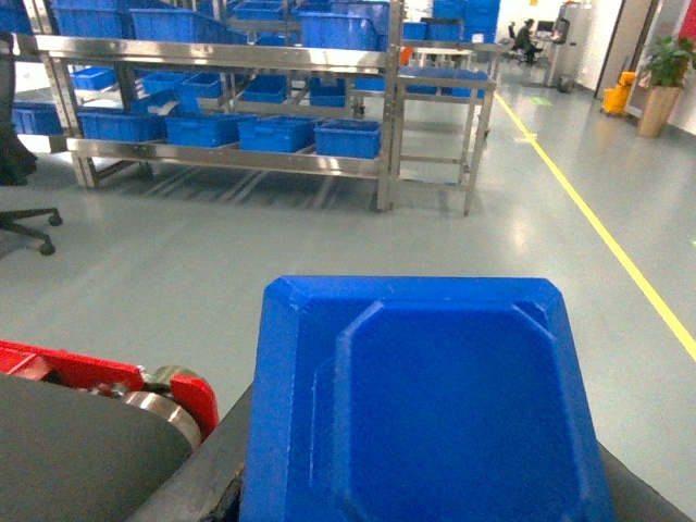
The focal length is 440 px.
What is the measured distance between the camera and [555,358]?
0.063m

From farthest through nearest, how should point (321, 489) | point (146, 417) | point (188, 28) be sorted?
point (188, 28) → point (146, 417) → point (321, 489)

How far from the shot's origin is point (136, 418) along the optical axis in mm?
368

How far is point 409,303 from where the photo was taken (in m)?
0.062

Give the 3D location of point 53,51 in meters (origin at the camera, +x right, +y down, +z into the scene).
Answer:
(-1.653, -1.198, 2.380)

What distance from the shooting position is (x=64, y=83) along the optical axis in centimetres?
253.1

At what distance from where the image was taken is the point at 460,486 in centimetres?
6.2

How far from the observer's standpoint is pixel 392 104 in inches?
94.17

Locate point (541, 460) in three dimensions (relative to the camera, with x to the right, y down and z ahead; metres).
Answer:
(0.025, 0.026, 0.060)

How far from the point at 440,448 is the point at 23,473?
374mm

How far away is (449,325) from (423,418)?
0.014 m

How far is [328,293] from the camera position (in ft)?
0.209

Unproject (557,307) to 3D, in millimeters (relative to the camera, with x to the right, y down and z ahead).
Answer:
(30, 5, 66)

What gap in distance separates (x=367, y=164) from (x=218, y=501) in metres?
2.490

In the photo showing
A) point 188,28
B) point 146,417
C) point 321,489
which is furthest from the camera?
point 188,28

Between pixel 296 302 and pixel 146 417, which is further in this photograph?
pixel 146 417

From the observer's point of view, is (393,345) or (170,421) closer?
(393,345)

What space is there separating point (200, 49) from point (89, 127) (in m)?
0.890

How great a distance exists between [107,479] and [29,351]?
0.183m

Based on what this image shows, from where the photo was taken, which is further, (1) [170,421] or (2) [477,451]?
(1) [170,421]

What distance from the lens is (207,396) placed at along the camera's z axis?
1.334 ft

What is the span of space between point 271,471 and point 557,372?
4.2 centimetres

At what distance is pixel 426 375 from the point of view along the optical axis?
2.49 inches
